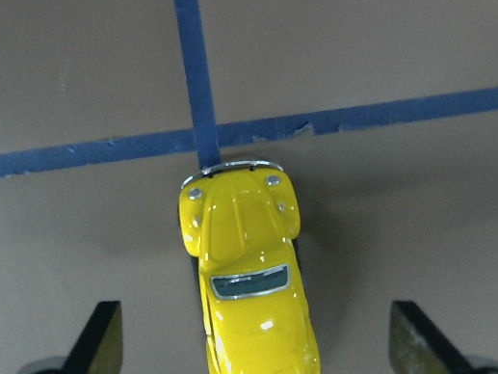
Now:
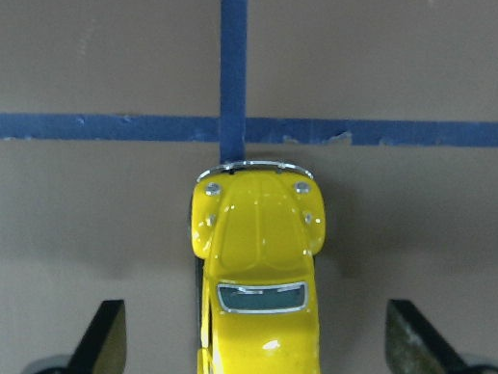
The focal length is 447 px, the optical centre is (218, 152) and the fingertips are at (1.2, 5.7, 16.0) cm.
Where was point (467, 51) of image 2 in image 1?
[404, 35]
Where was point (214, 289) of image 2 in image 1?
[208, 282]
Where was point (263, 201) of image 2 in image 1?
[240, 198]
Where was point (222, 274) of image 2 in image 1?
[214, 267]
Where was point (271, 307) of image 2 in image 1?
[260, 289]
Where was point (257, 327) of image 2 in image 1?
[250, 309]
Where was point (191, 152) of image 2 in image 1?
[173, 163]
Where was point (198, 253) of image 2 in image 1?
[191, 252]
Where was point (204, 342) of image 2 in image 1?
[207, 329]
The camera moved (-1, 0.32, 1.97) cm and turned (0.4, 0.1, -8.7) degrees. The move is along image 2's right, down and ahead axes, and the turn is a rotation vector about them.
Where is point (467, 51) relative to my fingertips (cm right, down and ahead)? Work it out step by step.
Match in image 1: (404, 35)
Lens distortion: small
Corrected for the turn = (404, 35) rotated by (-0.4, -0.1, 8.7) degrees = (418, 68)
Shift in x = 418 - 467 = -49 px
Pixels from centre = 418 - 218 = 200 px
Depth = (focal length · move right - pixels from centre · move ahead) / shift = (447 · (-1) - 200 · 1.97) / (-49) = (-447 - 394) / (-49) = -841 / (-49) = 17.2 cm
Right of the camera = (x - centre x) · depth / focal length = (467 - 218) · 17.2 / 447 = 9.6 cm
Down from the camera = (y - centre y) · depth / focal length = (51 - 152) · 17.2 / 447 = -3.9 cm
From the fingertips = (right, down, depth) - fingertips = (9.6, -3.9, 17.2) - (1.2, 5.7, 16.0) = (8.4, -9.6, 1.2) cm
If I closed now, would that point be between the fingertips? no
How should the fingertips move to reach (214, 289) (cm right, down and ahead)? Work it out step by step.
Match in image 1: (208, 282)
Lens distortion: small
Corrected for the turn = (208, 282) rotated by (-0.4, -0.1, 8.7) degrees = (187, 282)
Shift in x = 187 - 214 = -27 px
Pixels from centre = 187 - 218 = -31 px
Depth = (focal length · move right - pixels from centre · move ahead) / shift = (447 · (-1) - (-31) · 1.97) / (-27) = (-447 - (-61.07)) / (-27) = -385.93 / (-27) = 14.3 cm
Right of the camera = (x - centre x) · depth / focal length = (214 - 218) · 14.3 / 447 = -0.1 cm
Down from the camera = (y - centre y) · depth / focal length = (289 - 152) · 14.3 / 447 = 4.4 cm
From the fingertips = (right, down, depth) - fingertips = (-0.1, 4.4, 14.3) - (1.2, 5.7, 16.0) = (-1.3, -1.3, -1.7) cm
If I closed now, would that point be between the fingertips? maybe
